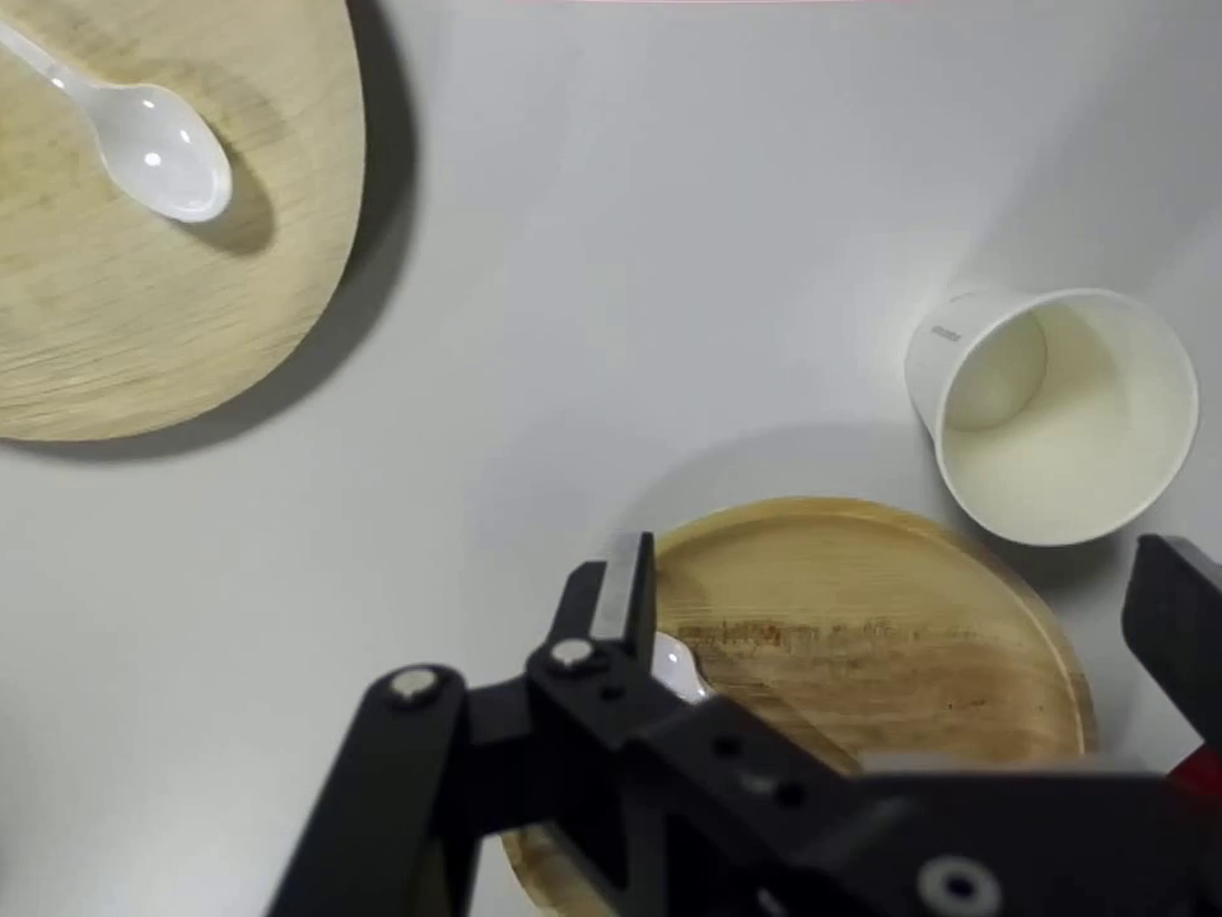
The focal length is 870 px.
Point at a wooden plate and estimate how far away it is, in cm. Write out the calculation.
Location: (861, 625)
Endpoints: (685, 642), (1054, 622)
Size in the image = sqrt((1054 - 685)^2 + (642 - 622)^2) = 370 px
Actual size ≈ 15.3 cm
Distance = focal length * actual size / size in the image = 870 * 15.3 / 370 = 36.0 cm
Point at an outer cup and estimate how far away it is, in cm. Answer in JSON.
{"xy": [1053, 380], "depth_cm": 33.8}
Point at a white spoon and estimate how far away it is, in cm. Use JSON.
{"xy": [164, 161], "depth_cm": 29.7}
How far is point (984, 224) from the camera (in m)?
0.330
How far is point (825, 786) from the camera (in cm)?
8.4
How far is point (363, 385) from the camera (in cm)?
33.8
